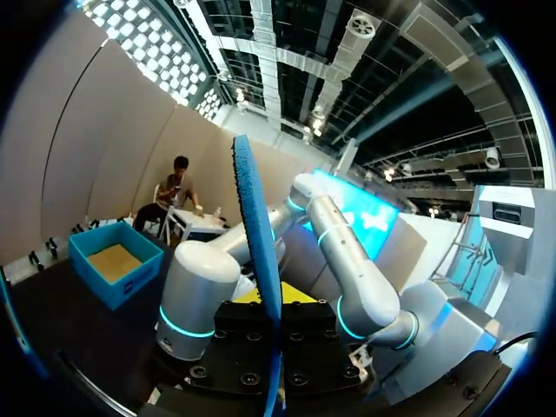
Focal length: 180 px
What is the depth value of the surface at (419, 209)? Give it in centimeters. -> About 674.7 cm from the camera.
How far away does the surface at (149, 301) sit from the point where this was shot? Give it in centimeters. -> It's about 54.9 cm away.
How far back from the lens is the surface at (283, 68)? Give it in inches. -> 161.9 in.
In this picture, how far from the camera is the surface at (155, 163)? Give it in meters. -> Somewhere near 2.046 m.
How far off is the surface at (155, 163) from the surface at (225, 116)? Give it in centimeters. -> Best guess: 619.3 cm.
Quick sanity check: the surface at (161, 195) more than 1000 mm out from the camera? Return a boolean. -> true
